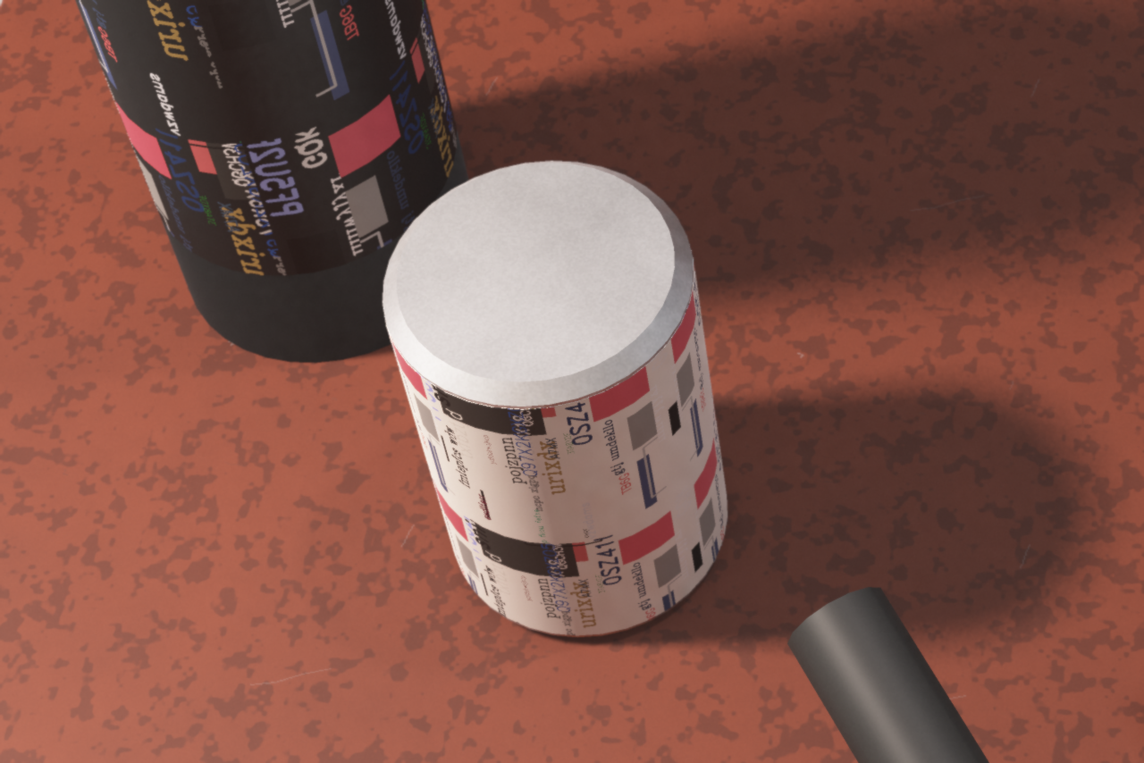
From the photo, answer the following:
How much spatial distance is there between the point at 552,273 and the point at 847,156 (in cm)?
18.2

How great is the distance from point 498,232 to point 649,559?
3.72 inches

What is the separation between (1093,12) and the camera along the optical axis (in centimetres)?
78.6

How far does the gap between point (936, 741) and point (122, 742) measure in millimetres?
263

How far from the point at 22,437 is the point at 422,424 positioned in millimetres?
164

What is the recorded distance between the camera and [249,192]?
68.4 centimetres

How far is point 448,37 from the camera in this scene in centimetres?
81.4

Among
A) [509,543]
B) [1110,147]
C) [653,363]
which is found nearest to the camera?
[653,363]

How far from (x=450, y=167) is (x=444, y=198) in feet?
0.33

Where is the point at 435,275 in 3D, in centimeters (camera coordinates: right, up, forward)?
(-3.2, 2.5, 61.3)

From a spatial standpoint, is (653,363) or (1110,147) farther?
(1110,147)

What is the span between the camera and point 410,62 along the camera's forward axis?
68.2 cm

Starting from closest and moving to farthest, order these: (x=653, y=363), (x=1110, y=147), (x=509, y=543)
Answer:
1. (x=653, y=363)
2. (x=509, y=543)
3. (x=1110, y=147)

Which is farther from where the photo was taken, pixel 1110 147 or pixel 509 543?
pixel 1110 147

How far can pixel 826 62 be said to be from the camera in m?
0.79

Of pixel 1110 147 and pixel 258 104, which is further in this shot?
pixel 1110 147

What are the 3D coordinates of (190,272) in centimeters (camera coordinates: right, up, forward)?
(-10.8, 3.1, 73.5)

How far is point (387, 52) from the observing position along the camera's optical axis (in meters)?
0.67

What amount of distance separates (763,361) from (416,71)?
0.416ft

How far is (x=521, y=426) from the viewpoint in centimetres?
59.8

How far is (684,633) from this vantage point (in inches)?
26.54

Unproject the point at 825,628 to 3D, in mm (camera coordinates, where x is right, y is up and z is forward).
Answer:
(49, -48, 503)

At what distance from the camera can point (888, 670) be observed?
0.50m
